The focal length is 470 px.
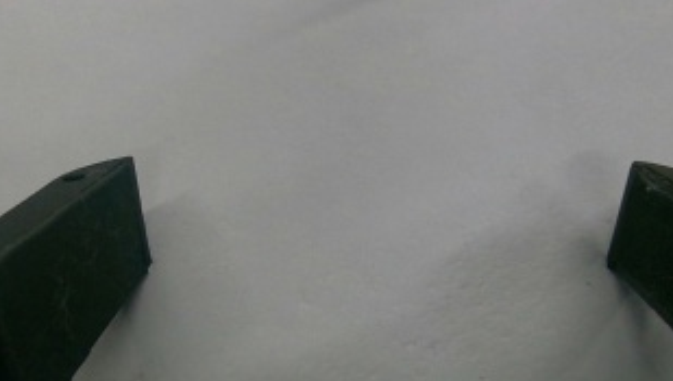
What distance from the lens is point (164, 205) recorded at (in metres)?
0.101

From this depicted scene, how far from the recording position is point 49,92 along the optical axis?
0.112 metres

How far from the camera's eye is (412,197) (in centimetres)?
10.1

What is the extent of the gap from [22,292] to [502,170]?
0.089m

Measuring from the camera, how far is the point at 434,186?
0.102m

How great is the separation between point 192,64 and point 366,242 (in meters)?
0.061

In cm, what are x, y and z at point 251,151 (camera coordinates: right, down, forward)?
(-1.9, -0.9, 10.6)

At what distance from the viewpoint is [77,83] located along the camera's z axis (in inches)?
4.45

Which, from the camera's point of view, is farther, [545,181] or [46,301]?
[545,181]

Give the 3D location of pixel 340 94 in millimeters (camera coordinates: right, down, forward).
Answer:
(1, -22, 111)

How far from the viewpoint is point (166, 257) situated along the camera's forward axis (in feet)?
0.319

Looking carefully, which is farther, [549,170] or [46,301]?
[549,170]

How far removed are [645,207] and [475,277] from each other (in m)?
0.034

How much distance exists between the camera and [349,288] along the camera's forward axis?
0.094 metres

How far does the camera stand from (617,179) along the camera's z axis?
0.103 m

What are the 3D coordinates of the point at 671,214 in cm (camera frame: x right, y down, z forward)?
(4.9, 0.4, 6.7)

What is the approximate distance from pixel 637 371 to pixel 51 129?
0.133 meters

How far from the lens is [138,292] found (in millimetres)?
94

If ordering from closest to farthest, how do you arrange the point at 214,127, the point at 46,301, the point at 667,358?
1. the point at 46,301
2. the point at 667,358
3. the point at 214,127

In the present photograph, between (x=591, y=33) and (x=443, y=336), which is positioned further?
(x=591, y=33)

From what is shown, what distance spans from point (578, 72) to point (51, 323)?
4.67 inches

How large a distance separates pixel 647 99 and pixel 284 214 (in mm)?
91

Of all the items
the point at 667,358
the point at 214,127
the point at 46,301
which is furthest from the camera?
the point at 214,127
